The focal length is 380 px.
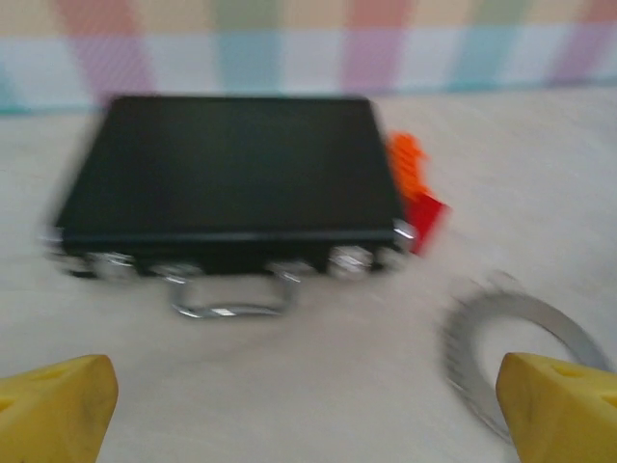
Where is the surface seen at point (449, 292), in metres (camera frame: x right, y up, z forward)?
(0.136, -0.056, 0.349)

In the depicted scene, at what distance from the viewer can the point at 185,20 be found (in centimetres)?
46.4

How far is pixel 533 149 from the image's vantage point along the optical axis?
0.491m

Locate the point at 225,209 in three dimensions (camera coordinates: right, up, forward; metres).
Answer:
(-0.065, 0.019, 0.316)

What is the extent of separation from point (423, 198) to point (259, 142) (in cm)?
17.9

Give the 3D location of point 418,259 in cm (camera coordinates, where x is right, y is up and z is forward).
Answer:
(11.4, -2.7, 37.1)

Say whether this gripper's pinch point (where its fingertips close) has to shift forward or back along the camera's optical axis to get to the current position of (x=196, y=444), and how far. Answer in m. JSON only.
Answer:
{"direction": "forward", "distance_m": 0.171}

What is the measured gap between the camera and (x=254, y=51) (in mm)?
506

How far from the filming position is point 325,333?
32.0 cm

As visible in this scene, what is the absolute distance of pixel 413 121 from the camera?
51.5 cm

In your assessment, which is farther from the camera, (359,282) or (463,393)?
(359,282)

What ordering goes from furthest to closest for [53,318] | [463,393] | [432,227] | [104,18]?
1. [104,18]
2. [432,227]
3. [53,318]
4. [463,393]

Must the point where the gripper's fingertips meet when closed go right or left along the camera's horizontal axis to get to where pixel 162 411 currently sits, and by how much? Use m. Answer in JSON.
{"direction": "left", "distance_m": 0.104}

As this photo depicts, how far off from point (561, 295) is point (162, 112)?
0.433 metres

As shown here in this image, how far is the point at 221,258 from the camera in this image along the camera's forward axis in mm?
314

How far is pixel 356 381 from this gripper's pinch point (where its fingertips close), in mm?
223

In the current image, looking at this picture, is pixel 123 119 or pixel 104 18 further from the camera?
pixel 104 18

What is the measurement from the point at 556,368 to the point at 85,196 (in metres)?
0.340

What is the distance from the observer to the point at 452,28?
0.527 m

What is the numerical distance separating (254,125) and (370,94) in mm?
272

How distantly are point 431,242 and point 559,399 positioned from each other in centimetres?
32.5

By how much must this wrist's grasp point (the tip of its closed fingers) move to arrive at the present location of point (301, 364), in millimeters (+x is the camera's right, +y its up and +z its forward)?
(-2, -70, 209)

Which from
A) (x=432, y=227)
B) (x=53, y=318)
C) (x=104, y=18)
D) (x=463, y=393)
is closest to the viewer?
(x=463, y=393)

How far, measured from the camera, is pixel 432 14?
0.508 m

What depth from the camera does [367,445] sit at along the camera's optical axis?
26.8 centimetres

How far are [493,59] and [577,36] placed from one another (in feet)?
0.427

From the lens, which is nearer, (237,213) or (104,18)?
(237,213)
